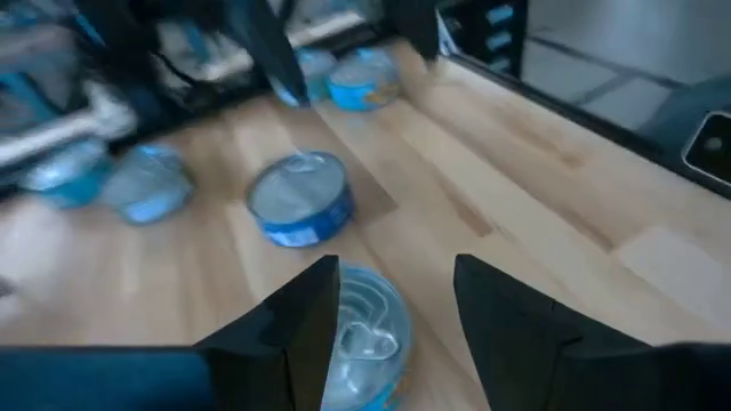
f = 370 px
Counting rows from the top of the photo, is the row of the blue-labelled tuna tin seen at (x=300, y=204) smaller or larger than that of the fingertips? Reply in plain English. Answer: The row number is smaller for the blue-labelled tuna tin seen at (x=300, y=204).
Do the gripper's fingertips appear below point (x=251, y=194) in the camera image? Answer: Yes.
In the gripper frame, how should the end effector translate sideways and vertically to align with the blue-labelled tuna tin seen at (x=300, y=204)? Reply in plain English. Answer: Go 0.062 m to the left and 0.040 m down.
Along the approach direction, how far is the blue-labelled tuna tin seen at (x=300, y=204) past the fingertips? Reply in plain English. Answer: 0.174 m more.
